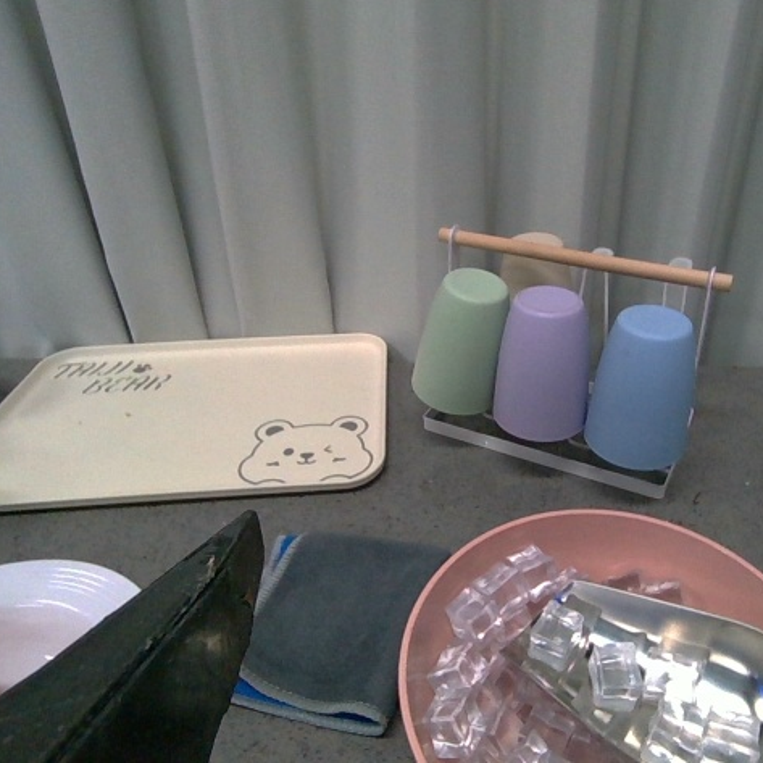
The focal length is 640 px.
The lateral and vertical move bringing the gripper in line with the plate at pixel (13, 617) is 29.8 centimeters to the left and 26.7 centimeters down.
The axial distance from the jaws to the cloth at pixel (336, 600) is 22.1 centimeters.
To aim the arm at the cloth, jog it 9.1 centimeters to the left and 26.9 centimeters down.
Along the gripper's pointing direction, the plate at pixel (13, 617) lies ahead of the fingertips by 20.4 centimeters.
